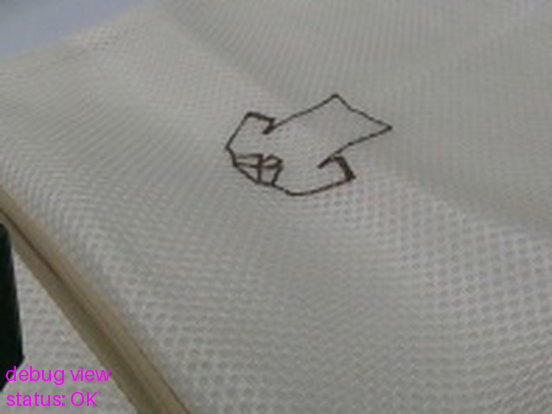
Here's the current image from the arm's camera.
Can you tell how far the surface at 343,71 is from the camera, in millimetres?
289

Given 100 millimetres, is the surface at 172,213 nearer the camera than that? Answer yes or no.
no

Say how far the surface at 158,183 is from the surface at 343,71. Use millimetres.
110

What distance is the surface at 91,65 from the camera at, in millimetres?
301

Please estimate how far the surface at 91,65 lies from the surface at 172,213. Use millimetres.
123

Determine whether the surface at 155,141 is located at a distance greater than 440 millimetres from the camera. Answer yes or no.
no

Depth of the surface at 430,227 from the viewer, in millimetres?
213

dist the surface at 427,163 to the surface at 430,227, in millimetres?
35

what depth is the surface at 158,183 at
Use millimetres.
232

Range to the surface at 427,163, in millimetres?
239

